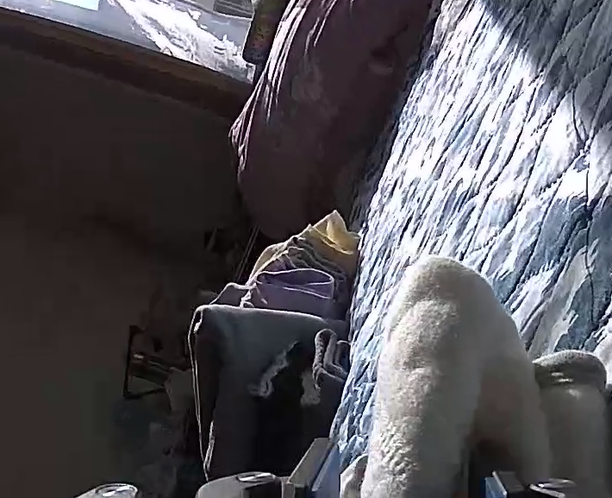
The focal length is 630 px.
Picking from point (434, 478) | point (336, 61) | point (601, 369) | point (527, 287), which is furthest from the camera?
point (336, 61)

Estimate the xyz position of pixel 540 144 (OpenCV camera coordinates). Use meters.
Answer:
(0.110, -0.051, 0.289)

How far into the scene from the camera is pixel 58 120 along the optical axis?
2.223m

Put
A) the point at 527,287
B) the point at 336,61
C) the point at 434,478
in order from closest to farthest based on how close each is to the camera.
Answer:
the point at 434,478 < the point at 527,287 < the point at 336,61

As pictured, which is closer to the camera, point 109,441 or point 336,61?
point 336,61

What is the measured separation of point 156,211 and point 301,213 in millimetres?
1139

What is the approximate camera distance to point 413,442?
112 millimetres

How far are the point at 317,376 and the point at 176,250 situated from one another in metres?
1.946

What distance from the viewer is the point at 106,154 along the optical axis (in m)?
2.285

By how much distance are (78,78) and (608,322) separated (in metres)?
2.207

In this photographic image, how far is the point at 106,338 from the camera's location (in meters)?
2.192

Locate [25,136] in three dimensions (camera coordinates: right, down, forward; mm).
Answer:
(-1094, -442, 2300)

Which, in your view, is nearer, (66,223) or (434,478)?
(434,478)

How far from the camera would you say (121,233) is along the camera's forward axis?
2505 millimetres

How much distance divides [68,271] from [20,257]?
0.705 ft

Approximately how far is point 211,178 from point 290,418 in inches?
67.59

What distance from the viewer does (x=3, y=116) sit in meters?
2.255

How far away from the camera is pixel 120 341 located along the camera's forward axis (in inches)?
86.54

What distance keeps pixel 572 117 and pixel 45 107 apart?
226.4 cm

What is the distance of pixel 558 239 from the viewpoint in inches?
9.07

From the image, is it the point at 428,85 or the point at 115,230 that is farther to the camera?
the point at 115,230

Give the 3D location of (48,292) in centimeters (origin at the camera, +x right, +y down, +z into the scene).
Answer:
(-96.8, 14.4, 226.9)

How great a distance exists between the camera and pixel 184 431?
1.663m
